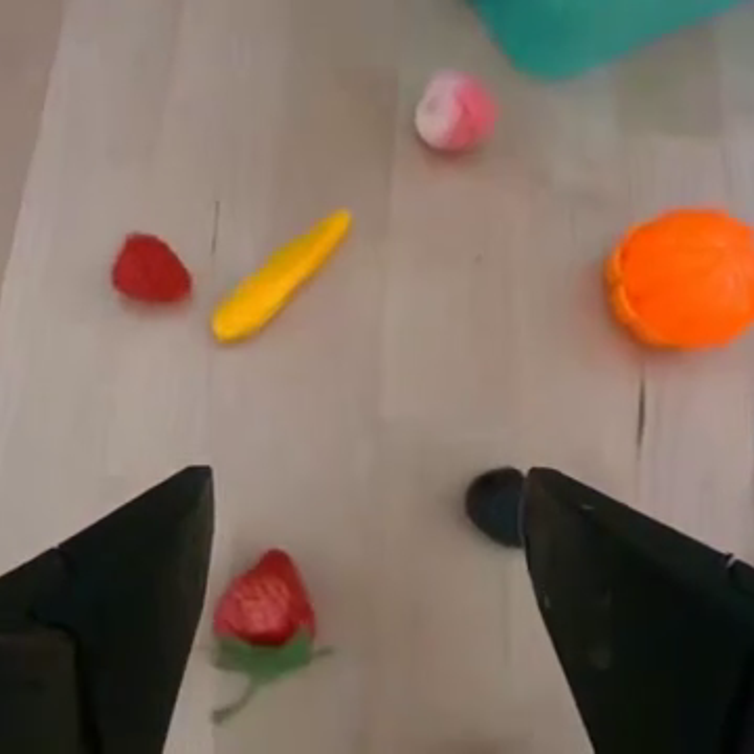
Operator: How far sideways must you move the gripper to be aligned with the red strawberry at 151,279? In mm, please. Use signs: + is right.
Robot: -61
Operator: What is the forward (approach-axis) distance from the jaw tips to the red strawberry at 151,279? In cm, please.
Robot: 13.4
